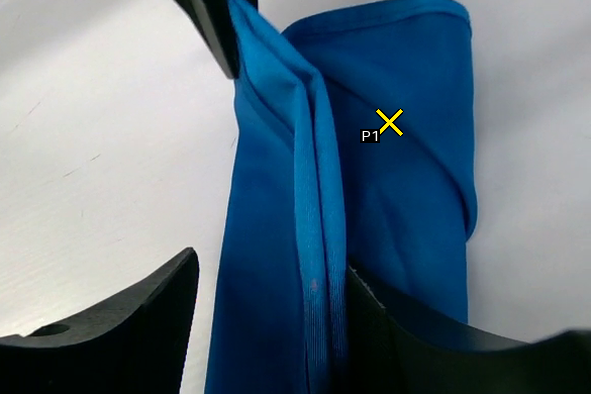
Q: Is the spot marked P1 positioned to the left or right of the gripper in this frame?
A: right
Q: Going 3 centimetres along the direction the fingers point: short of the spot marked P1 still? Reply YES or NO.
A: YES
